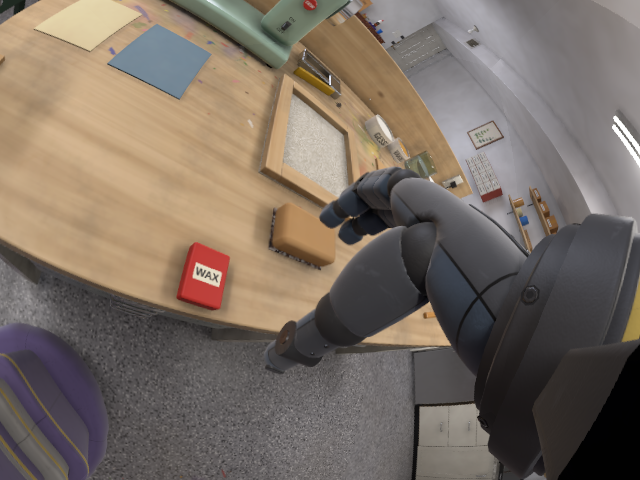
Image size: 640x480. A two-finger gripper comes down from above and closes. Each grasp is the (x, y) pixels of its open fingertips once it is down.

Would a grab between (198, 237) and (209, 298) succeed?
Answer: No

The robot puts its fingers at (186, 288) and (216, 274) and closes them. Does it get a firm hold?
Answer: No

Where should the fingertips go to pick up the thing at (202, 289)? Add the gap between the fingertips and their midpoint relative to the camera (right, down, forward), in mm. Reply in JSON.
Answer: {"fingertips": [[172, 267], [227, 287]], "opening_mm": 65, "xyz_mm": [-123, 40, 242]}

